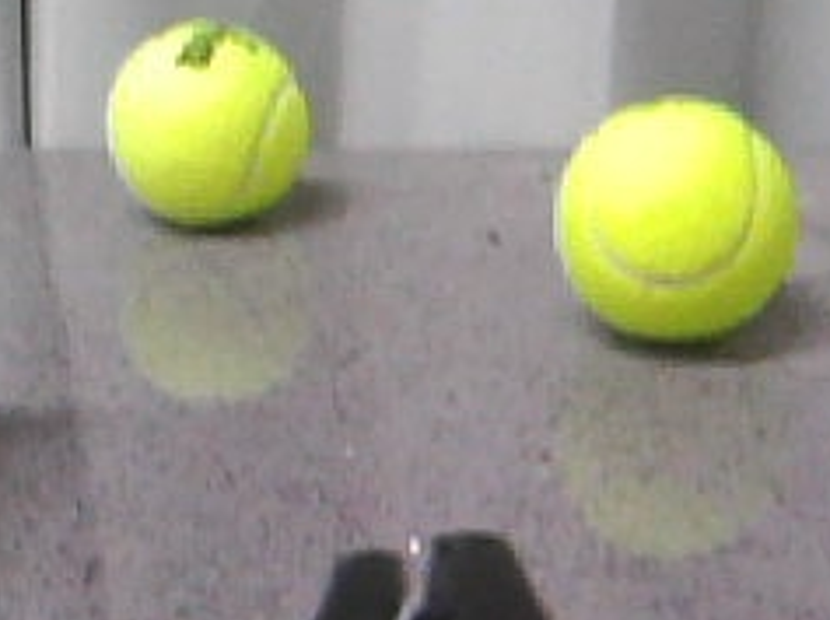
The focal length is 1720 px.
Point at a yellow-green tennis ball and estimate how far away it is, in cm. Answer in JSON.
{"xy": [677, 197], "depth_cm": 45.1}
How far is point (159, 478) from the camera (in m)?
0.404
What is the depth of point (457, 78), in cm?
68.7
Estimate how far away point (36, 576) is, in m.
0.362
